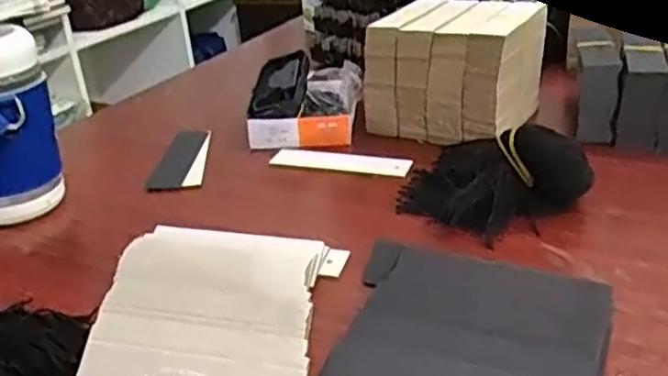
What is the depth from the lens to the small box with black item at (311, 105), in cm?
69.6
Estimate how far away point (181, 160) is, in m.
0.649
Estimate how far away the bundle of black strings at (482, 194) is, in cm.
51.7
